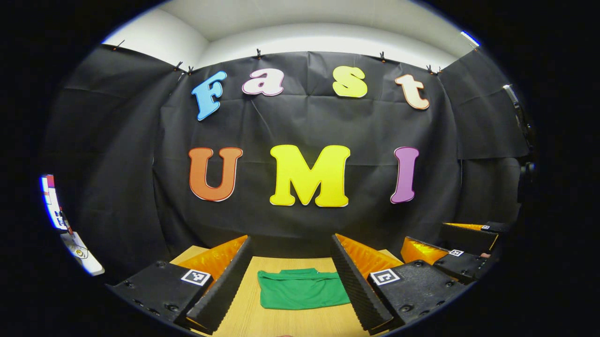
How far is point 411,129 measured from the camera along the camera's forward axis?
589mm

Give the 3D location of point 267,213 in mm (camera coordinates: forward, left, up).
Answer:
(620, 134, -212)

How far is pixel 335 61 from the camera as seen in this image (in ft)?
1.99

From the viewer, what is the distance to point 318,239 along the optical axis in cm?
63.4

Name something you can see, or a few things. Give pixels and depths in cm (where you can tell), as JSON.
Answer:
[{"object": "bright screen", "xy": [51, 201]}, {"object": "wooden table", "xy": [262, 318]}, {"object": "green shirt", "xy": [302, 289]}, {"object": "black cloth wall", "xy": [309, 126], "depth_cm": 61.9}]

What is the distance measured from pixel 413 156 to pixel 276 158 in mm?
642

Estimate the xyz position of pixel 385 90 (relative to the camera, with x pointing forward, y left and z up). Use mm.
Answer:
(612, -475, 506)

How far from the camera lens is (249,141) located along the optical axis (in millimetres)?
621

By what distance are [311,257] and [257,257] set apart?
0.27 meters

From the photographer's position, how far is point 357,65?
2.004ft

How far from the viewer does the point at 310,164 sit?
624 mm

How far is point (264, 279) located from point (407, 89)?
1.31m

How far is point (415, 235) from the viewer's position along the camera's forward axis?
505 millimetres

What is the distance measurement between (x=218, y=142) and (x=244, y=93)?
12.04 inches

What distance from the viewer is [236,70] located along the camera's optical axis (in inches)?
24.41
